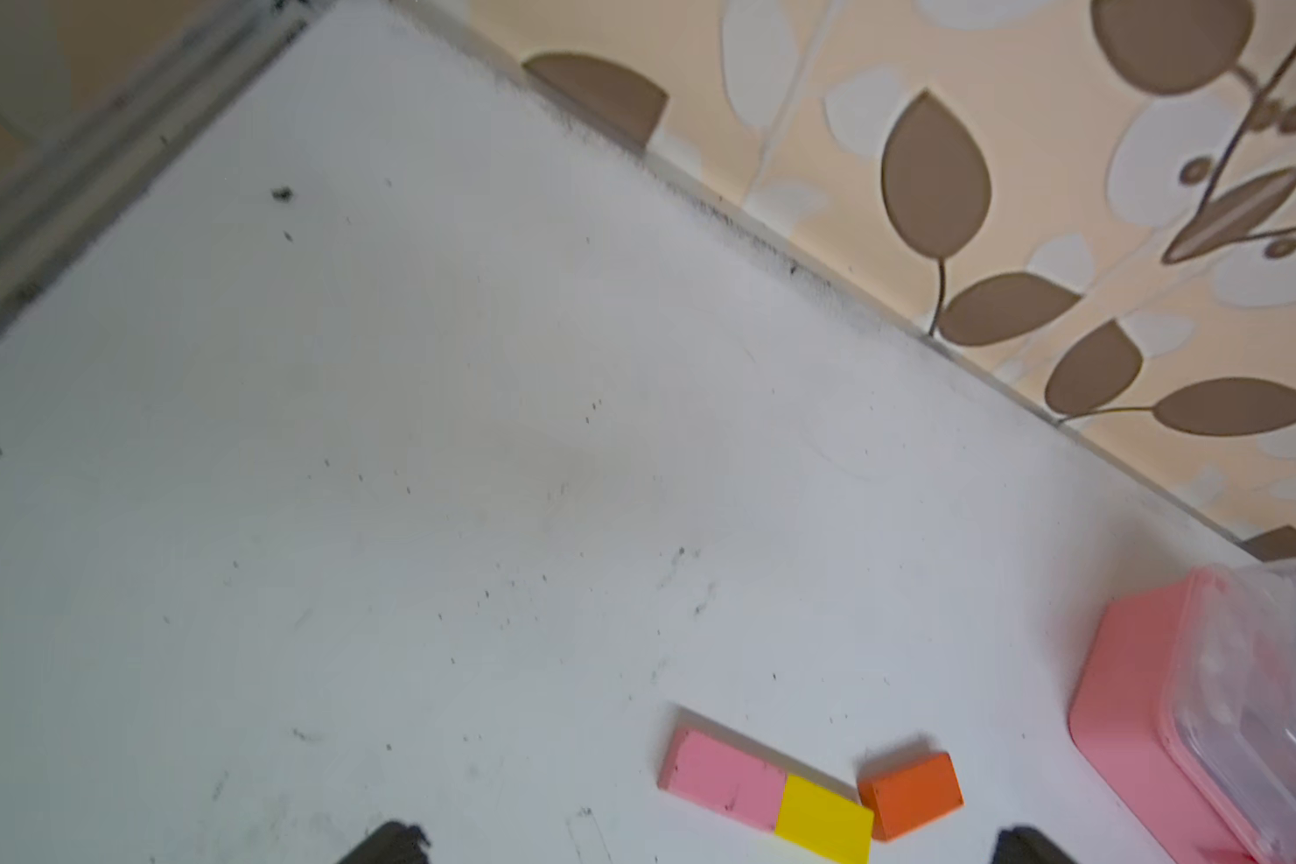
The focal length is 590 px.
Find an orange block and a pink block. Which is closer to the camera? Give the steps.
Orange block: at (910, 796), depth ~ 32.5 cm
Pink block: at (711, 774), depth ~ 28.3 cm
Depths: 28.3 < 32.5
Answer: pink block
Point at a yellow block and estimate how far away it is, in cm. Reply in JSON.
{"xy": [823, 821], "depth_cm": 29.9}
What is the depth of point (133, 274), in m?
0.262
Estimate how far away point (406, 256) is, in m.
0.318
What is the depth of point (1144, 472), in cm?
57.0
